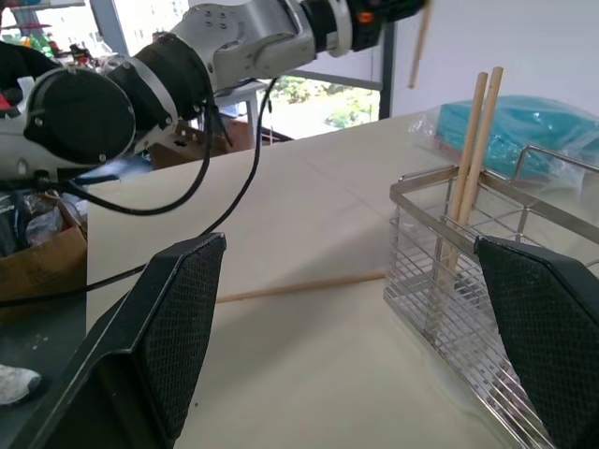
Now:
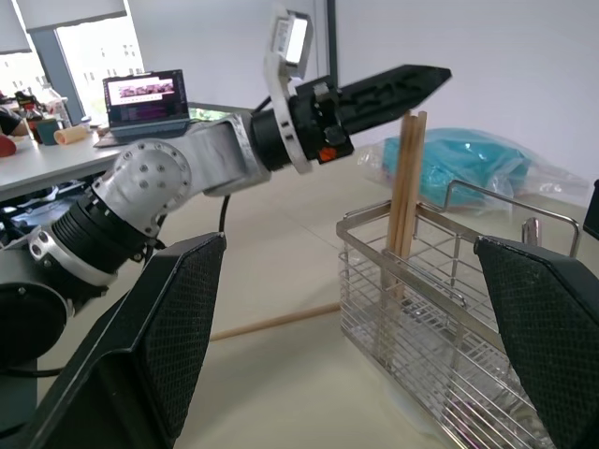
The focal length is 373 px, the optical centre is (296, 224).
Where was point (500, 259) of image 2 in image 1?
on the gripper
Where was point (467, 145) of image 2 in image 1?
[536, 114]
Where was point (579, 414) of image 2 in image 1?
on the gripper
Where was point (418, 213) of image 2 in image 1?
[481, 182]
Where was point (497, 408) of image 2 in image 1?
hidden
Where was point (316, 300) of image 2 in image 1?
[359, 267]
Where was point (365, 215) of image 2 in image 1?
[423, 179]
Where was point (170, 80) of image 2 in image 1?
hidden
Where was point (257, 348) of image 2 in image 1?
[296, 309]
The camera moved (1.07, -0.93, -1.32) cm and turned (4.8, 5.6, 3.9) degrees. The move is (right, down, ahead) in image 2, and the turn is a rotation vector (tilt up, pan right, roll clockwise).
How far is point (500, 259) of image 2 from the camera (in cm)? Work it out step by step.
Same point in image 1: it moves with the camera, so can't triangulate
Depth ≈ 8.9 cm
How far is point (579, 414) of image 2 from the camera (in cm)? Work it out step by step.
Same point in image 1: it moves with the camera, so can't triangulate
Depth ≈ 6.3 cm
